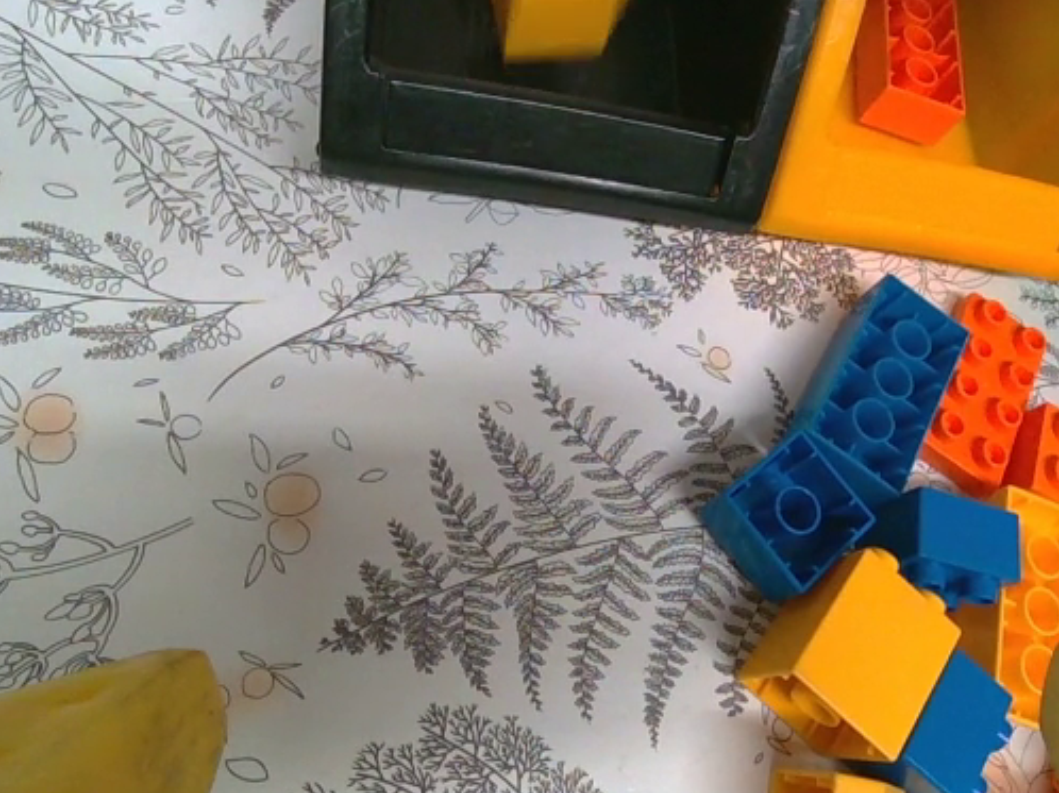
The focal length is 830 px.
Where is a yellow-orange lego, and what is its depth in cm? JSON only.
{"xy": [851, 655], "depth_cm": 19.3}
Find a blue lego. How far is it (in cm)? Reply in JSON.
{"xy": [789, 517], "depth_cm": 22.2}
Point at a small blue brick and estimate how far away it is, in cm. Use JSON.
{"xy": [960, 730], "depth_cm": 19.5}
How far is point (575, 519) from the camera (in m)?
0.22
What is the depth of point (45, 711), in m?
0.07
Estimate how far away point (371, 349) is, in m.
0.22
